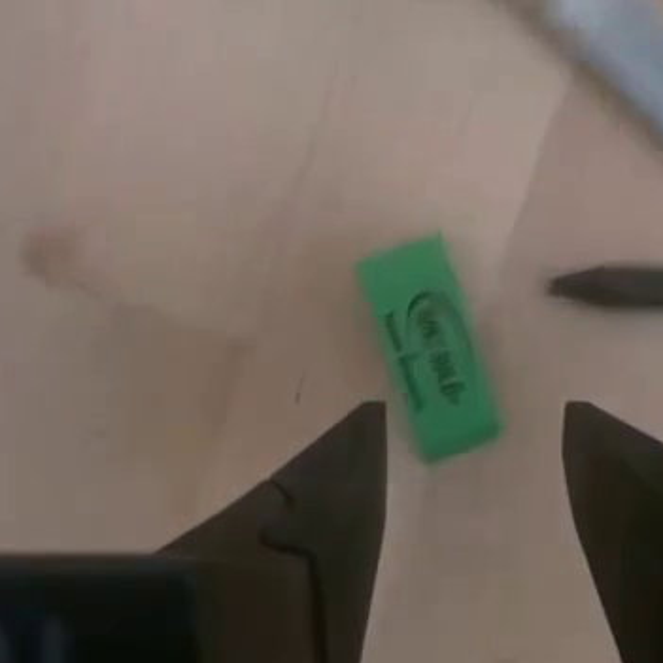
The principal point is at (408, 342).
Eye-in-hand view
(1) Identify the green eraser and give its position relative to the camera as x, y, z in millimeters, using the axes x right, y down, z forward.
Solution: (1, -11, 128)
